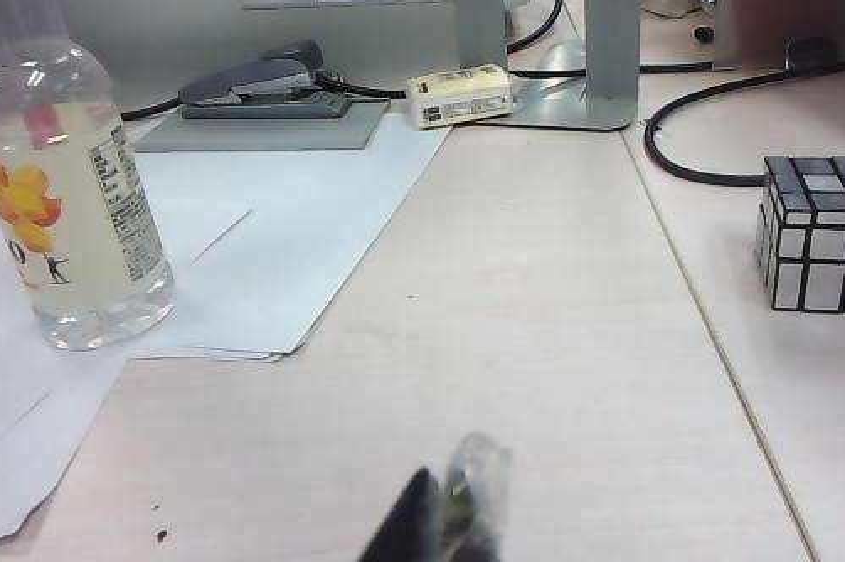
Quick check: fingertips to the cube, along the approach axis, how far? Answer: Estimated 23.3 centimetres.
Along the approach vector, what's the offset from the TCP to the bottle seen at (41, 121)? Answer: Looks like 22.9 centimetres.
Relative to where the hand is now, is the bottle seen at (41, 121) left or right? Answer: Confirmed: left.
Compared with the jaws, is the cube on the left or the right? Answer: The cube? right.
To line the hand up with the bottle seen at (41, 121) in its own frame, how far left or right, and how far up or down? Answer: Move the gripper 19.7 centimetres left and 6.9 centimetres down.
